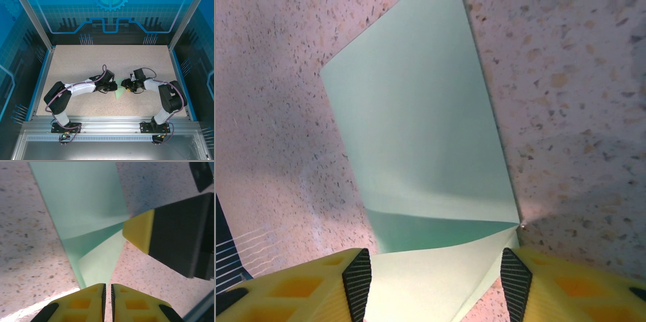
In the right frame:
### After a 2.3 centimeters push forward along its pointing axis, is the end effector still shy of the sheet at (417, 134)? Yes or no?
Yes.

